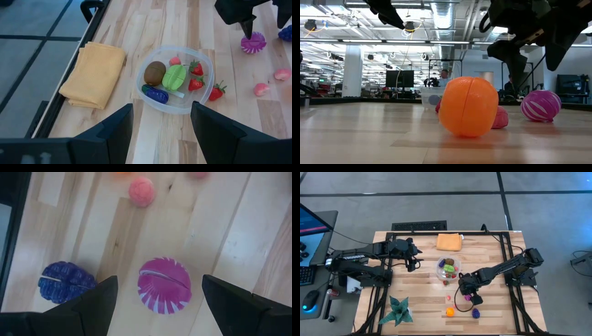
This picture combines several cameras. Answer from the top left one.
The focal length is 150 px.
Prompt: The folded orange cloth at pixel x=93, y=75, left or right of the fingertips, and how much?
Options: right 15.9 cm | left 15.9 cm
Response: left 15.9 cm

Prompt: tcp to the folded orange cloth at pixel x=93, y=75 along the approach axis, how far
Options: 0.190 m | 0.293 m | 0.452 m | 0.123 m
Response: 0.293 m

